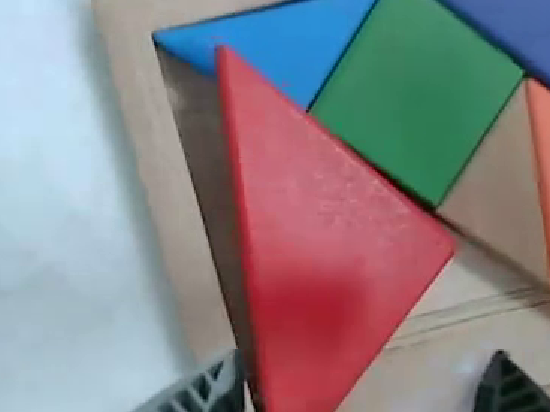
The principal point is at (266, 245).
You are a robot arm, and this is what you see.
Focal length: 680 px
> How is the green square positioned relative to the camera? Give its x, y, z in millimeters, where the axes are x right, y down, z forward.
29, -30, 133
